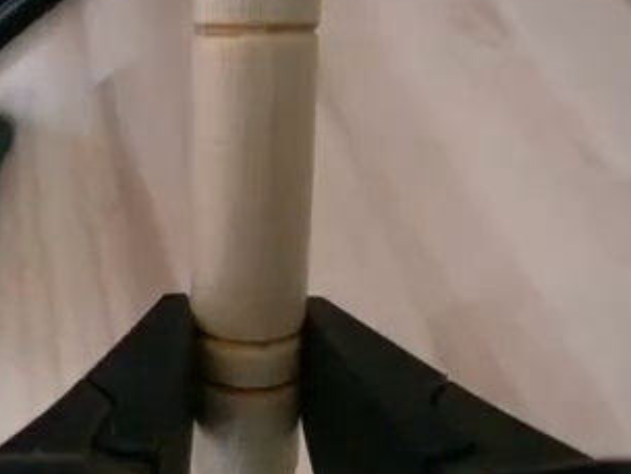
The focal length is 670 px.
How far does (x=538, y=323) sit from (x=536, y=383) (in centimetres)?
2.3

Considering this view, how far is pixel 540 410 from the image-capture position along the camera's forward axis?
270 mm

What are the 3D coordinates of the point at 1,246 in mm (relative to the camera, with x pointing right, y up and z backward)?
(-218, -7, -437)

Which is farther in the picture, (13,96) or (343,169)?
(13,96)

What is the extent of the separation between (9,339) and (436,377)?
0.38 metres

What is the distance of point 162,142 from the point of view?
0.41 m

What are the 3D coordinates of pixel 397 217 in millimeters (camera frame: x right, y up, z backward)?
(36, 9, -323)

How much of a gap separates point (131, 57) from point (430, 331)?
285mm

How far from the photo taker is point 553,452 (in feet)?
0.22

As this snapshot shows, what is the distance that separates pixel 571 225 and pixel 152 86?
0.875 ft

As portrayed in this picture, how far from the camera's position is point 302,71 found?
0.09 meters

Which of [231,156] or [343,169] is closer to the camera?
[231,156]

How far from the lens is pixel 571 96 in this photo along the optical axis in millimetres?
311

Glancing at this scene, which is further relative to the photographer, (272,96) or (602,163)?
(602,163)

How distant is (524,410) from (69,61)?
39.1 centimetres

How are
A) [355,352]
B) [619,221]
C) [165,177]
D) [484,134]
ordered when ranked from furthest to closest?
[165,177]
[484,134]
[619,221]
[355,352]

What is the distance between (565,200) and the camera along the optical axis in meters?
0.30

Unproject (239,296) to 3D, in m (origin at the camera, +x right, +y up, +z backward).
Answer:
(-0.011, -0.008, -0.095)

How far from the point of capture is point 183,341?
0.285 ft

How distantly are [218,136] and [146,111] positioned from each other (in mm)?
355

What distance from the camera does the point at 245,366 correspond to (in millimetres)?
97

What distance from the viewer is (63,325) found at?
0.39 m

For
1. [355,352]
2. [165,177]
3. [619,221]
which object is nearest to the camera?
[355,352]
